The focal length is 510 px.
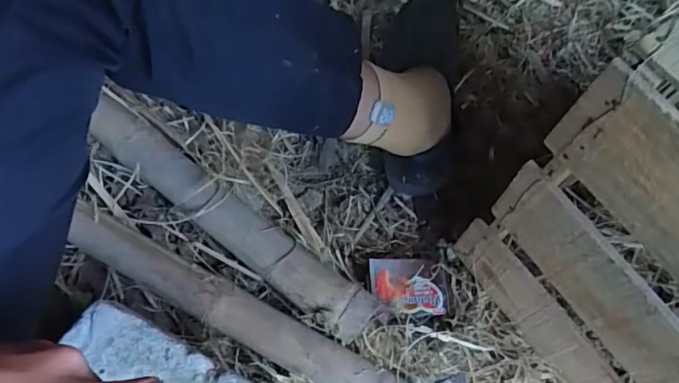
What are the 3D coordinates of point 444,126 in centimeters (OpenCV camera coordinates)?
(12.0, -7.4, 57.4)

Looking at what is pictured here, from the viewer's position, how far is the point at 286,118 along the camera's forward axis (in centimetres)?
46.6

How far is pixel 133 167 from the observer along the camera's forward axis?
0.58 m

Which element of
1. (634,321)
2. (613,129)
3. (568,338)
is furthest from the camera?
(568,338)

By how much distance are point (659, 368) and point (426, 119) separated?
31.1 centimetres

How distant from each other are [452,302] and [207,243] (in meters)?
0.28

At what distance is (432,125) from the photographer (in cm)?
56.2

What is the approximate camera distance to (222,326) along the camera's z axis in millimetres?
506

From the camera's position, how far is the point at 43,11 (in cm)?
27.6

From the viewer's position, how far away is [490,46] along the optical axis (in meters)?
0.74

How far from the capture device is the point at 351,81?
1.529 ft

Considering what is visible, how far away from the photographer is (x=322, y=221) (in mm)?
622

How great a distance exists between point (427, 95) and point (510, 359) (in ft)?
0.96

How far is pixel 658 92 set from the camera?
11.12 inches

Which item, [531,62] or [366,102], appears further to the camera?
[531,62]

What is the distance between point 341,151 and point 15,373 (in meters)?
0.47

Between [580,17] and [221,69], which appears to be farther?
[580,17]

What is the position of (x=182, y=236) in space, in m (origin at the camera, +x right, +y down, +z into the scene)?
(-0.176, 0.050, 0.567)

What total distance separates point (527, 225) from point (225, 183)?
0.32 m

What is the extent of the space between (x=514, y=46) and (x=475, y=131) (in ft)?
0.55

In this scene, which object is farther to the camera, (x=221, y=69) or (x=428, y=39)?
(x=428, y=39)

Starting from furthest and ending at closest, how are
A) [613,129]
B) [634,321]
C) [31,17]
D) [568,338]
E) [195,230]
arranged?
[195,230] → [568,338] → [634,321] → [613,129] → [31,17]

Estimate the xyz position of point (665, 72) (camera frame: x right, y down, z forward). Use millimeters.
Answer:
(179, -65, 277)
